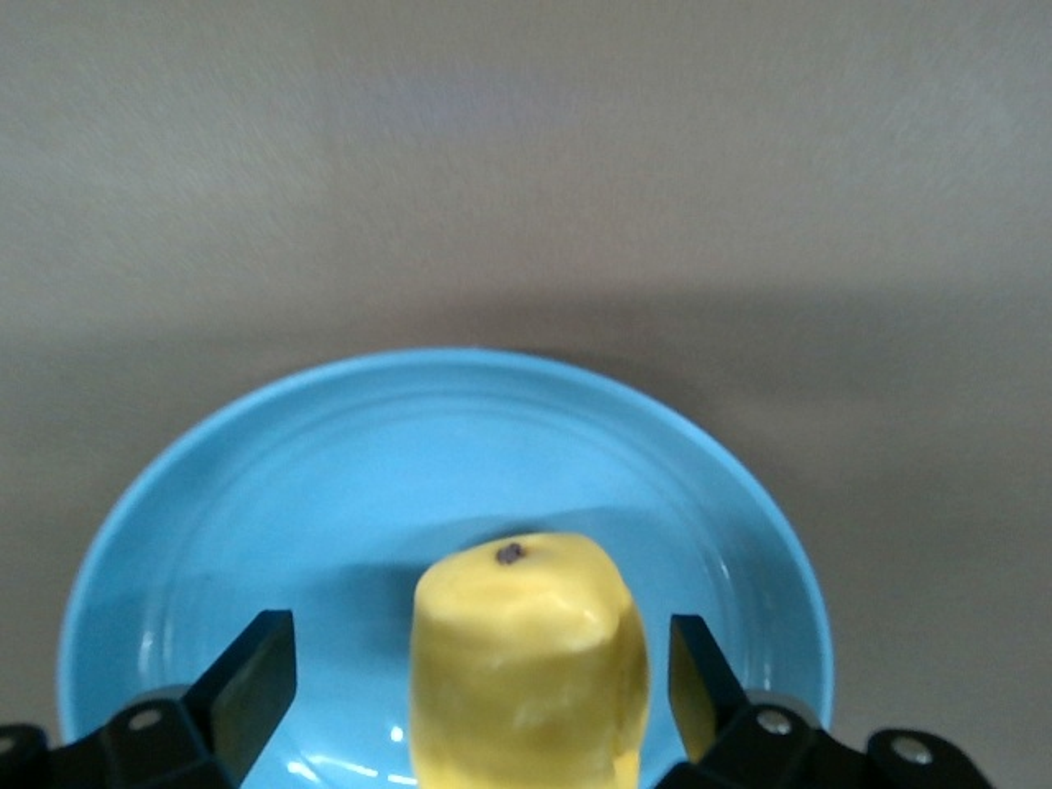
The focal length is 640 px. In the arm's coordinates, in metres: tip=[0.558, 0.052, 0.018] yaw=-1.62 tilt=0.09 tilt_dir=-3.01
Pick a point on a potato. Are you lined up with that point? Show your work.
Potato: at (530, 658)
Spot straight below the gripper: (488, 628)
Error right in the image ≈ 0.011 m
Error up in the image ≈ 0.006 m (as if seen from straight overhead; perspective puts the point's pixel below the landing spot)
Image right, in the arm's axes = (cos(yaw), sin(yaw)) = (cos(-1.62), sin(-1.62)) = (-0.049, -0.999)
Image up, in the arm's axes = (-sin(yaw), cos(yaw)) = (0.999, -0.049)
Move = error right × image right + error up × image up = 0.011 × (-0.049, -0.999) + 0.006 × (0.999, -0.049) = (0.005, -0.011) m
New position = tip + move = (0.558, 0.052) + (0.005, -0.011) = (0.563, 0.041) m
Distance to move = √(0.005² + (-0.011)²) = 0.012 m
Lined up (within 0.02 m)? 0.012 < 0.02, so yes
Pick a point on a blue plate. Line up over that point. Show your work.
Blue plate: at (247, 493)
Spot straight below the gripper: (488, 628)
Error right in the image ≈ -0.065 m
Error up in the image ≈ 0.032 m
Image right, in the arm's axes = (cos(yaw), sin(yaw)) = (cos(-1.62), sin(-1.62)) = (-0.049, -0.999)
Image up, in the arm's axes = (-sin(yaw), cos(yaw)) = (0.999, -0.049)
Move = error right × image right + error up × image up = -0.065 × (-0.049, -0.999) + 0.032 × (0.999, -0.049) = (0.035, 0.063) m
New position = tip + move = (0.558, 0.052) + (0.035, 0.063) = (0.593, 0.115) m
Distance to move = √(0.035² + 0.063²) = 0.072 m
Lined up already (within 0.02 m)? 0.072 ≥ 0.02, so no
